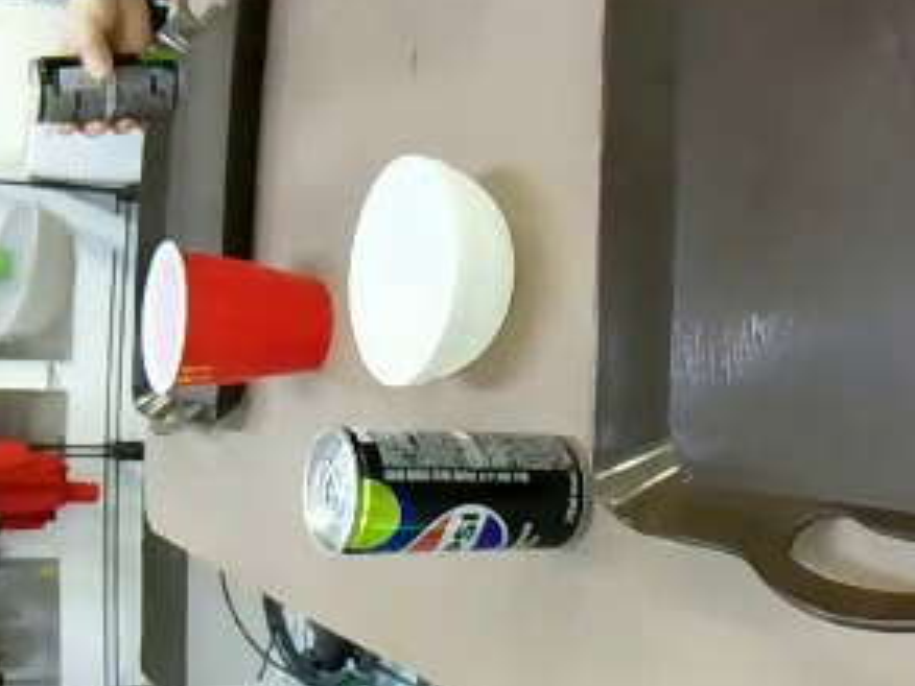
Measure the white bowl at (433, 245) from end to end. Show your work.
Physical size ≈ 10.4 cm
Opposite edges: (430, 161), (430, 380)
Apparent size = 380 − 161 = 219 px
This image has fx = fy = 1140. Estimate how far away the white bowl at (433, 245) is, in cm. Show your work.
Distance from the camera = focal length × physical size / apparent size = 1140 × 10.4 / 219 = 54.1 cm
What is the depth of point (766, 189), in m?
0.398
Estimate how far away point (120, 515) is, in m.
4.072
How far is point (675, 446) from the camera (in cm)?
44.4
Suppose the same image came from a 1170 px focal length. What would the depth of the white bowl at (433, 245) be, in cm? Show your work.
Distance from the camera = focal length × physical size / apparent size = 1170 × 10.4 / 219 = 55.6 cm
